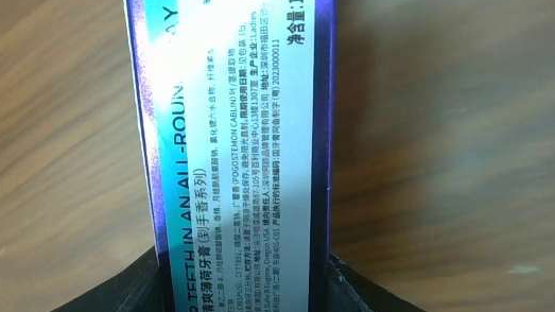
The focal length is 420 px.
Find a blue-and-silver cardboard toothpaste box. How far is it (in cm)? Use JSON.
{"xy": [230, 16], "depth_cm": 9.1}
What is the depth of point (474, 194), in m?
0.13
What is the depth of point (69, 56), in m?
0.16
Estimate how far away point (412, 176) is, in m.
0.14
